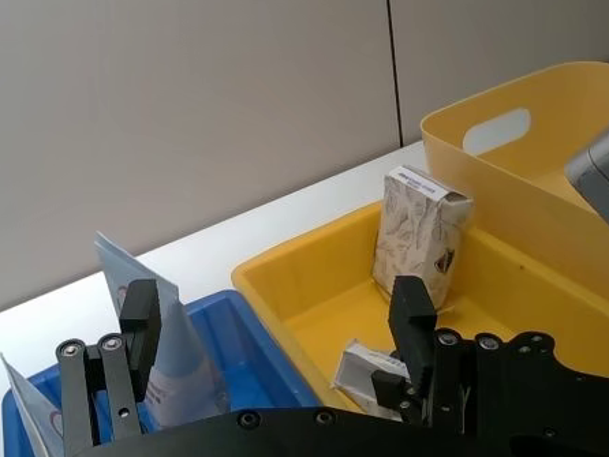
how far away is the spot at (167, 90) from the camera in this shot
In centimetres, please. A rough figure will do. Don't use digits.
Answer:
Fifty-four centimetres
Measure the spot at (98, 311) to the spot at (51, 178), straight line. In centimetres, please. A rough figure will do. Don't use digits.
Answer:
Fourteen centimetres
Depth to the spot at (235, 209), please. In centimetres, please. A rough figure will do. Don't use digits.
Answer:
Sixty-four centimetres
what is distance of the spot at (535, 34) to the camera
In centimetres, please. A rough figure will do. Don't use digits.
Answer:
Seventy-eight centimetres
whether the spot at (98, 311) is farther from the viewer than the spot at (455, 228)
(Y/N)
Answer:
Y
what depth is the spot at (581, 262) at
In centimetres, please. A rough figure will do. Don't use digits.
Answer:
Thirty-five centimetres
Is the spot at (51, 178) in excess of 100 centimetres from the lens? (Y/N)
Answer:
N
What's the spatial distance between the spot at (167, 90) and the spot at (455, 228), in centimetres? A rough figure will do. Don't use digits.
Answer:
Thirty-one centimetres
